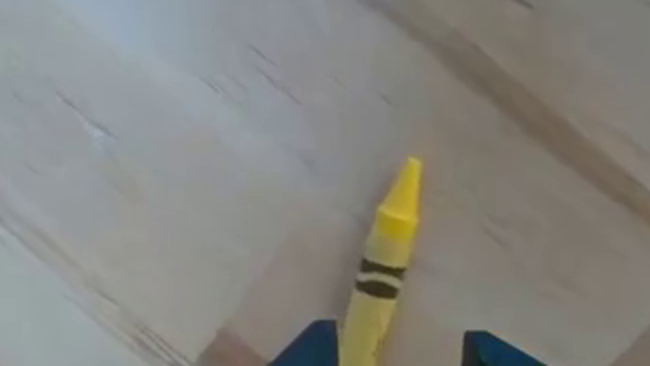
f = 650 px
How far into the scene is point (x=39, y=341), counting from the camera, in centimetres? 15.1 centimetres.
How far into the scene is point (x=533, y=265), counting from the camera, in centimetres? 12.2 centimetres.
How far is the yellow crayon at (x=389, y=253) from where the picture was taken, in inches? 4.9 inches.
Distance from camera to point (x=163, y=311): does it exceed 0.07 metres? Yes.
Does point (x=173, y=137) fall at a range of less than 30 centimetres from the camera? Yes.
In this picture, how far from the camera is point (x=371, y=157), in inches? 5.0 inches.
